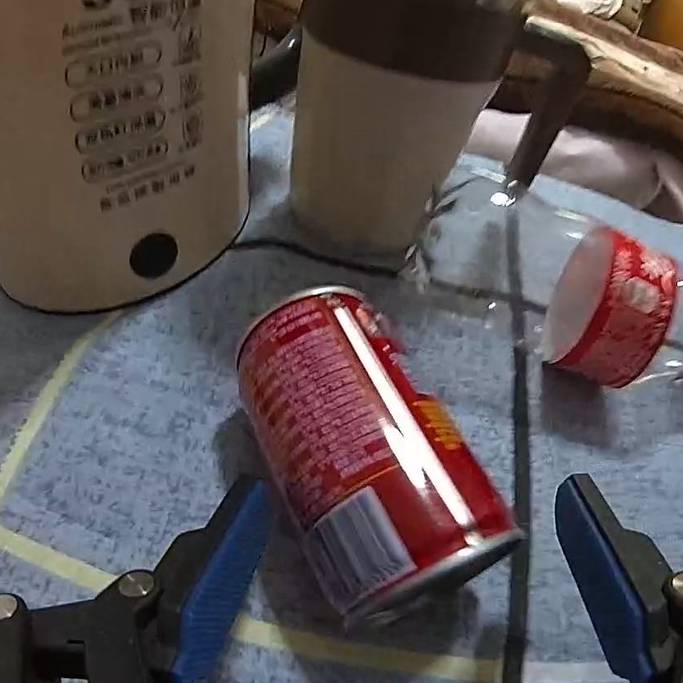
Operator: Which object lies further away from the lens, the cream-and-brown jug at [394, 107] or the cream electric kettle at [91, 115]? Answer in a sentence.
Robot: As for the cream-and-brown jug at [394, 107] and the cream electric kettle at [91, 115], the farther away is the cream-and-brown jug.
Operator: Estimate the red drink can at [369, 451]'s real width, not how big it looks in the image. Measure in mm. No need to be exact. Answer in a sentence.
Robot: The width across the red drink can at [369, 451] works out to 46mm.
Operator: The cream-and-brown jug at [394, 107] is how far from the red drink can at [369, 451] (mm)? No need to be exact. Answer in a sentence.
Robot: A straight line from the red drink can at [369, 451] to the cream-and-brown jug at [394, 107] would be 122mm long.
